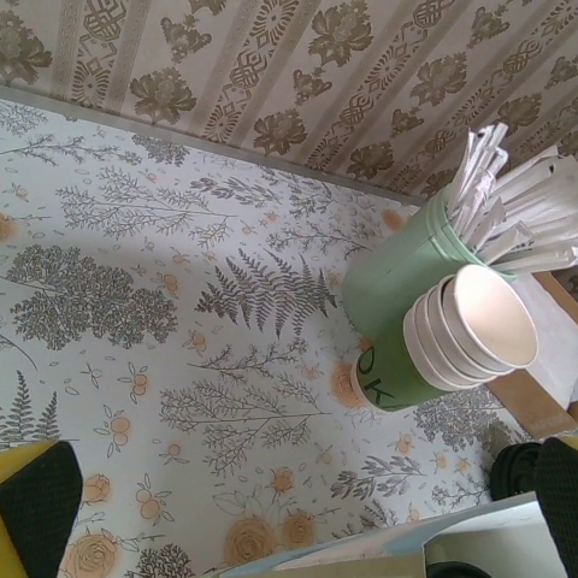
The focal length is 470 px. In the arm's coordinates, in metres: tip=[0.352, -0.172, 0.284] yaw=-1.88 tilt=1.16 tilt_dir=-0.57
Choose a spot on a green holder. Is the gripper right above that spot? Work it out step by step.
Green holder: pixel (390, 283)
Where the gripper would land: (86, 576)
Offset right in the picture ≈ 0.206 m
Offset up in the picture ≈ 0.242 m
Picture right, in the arm's axes = (cos(yaw), sin(yaw)) = (cos(-1.88), sin(-1.88)) = (-0.304, -0.953)
Picture up, in the arm's axes = (-sin(yaw), cos(yaw)) = (0.953, -0.304)
Move = offset right · picture right + offset up · picture up = 0.206 · (-0.304, -0.953) + 0.242 · (0.953, -0.304) = (0.168, -0.270) m
New position = tip + move = (0.352, -0.172) + (0.168, -0.270) = (0.520, -0.442) m
Distance to move = √(0.168² + (-0.270)²) = 0.318 m
Lined up (within 0.02 m)? 0.318 ≥ 0.02, so no
